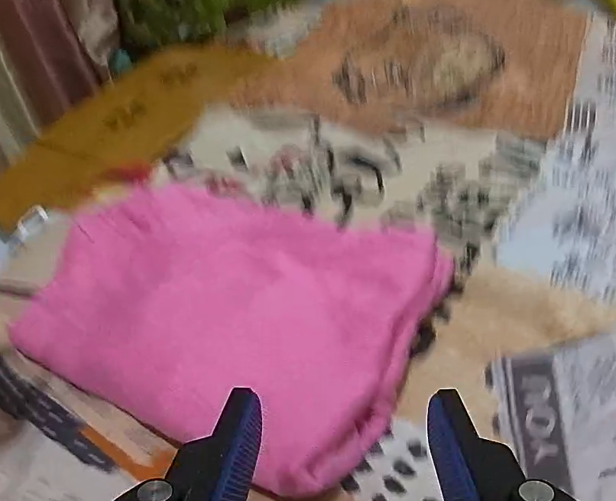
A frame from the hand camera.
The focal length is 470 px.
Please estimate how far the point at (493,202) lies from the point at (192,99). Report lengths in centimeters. 54.9 centimeters.
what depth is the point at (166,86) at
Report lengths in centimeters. 76.9 centimeters.
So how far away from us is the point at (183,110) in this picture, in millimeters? 684 millimeters.
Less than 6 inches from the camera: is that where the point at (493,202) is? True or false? False.
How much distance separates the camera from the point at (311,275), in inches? 9.5 inches.
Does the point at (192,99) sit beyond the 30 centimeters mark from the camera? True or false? True.
